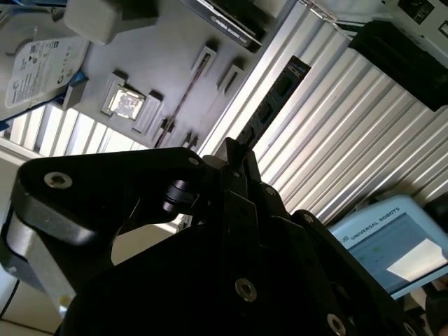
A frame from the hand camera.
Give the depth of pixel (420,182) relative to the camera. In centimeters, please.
around 40.7 centimeters
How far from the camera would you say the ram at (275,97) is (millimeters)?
around 139 millimeters
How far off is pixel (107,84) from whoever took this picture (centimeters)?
around 32.4 centimeters
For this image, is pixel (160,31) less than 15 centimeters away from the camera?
no
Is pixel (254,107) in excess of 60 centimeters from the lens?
no
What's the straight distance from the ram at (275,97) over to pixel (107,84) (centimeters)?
around 25.4 centimeters
